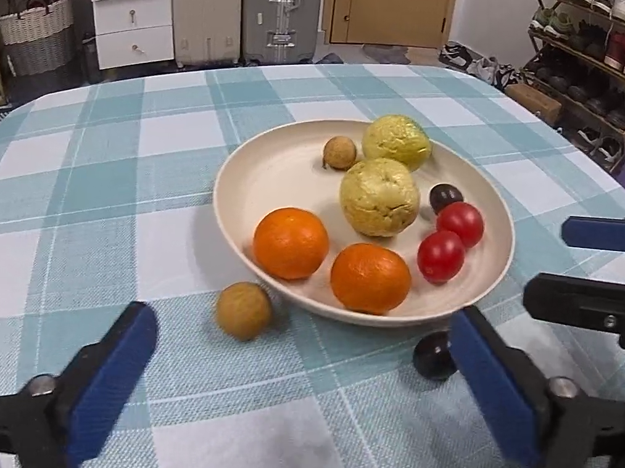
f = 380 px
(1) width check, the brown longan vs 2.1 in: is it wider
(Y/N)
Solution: N
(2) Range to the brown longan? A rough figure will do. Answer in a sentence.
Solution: The range from the camera to the brown longan is 7 in.
